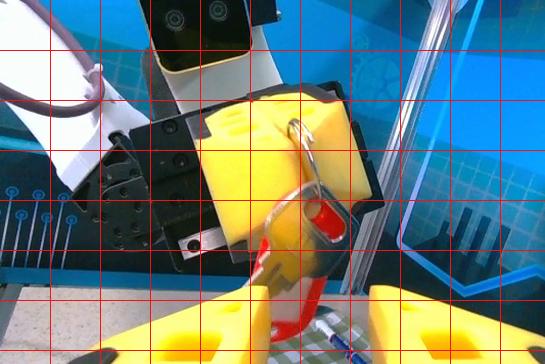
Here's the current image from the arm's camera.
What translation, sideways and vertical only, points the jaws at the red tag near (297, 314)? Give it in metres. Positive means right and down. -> (-0.007, 0.028)
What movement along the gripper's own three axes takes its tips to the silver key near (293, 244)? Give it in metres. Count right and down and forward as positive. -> (-0.007, -0.005, 0.016)
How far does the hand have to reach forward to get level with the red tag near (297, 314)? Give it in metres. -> 0.023
